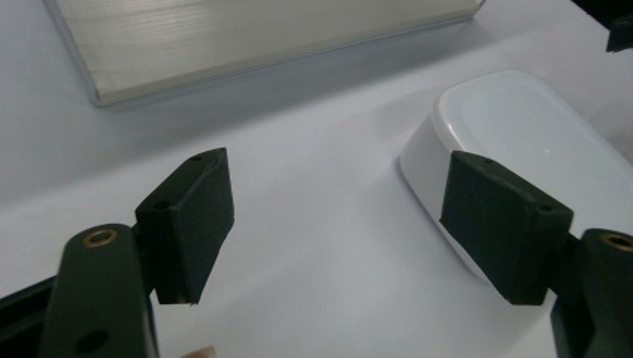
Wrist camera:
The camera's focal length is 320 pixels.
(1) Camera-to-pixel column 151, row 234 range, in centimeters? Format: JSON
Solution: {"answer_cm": 7.3}
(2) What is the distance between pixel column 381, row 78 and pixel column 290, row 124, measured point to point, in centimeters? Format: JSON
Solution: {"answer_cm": 10.4}
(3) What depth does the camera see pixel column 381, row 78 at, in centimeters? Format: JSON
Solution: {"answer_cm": 28.3}
